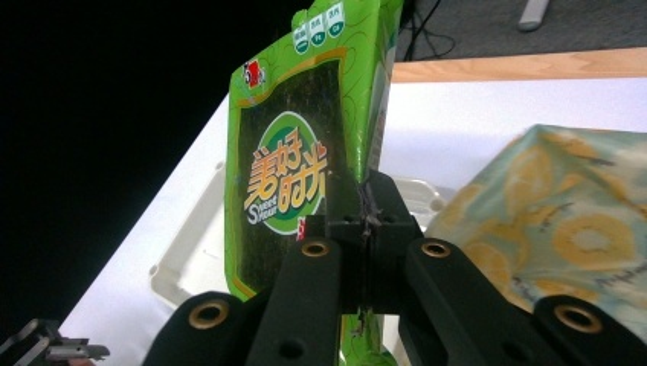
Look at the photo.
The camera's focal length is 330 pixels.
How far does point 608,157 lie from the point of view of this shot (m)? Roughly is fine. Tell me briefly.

0.18 m, roughly.

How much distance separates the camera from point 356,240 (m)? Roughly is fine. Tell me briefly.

Depth: 0.08 m.

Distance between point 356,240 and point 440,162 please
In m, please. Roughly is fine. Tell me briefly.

Roughly 0.30 m.

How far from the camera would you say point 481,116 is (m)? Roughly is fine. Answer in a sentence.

That's 0.36 m.

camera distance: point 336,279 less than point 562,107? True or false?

true

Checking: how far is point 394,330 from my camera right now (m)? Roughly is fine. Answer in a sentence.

The depth is 0.28 m.

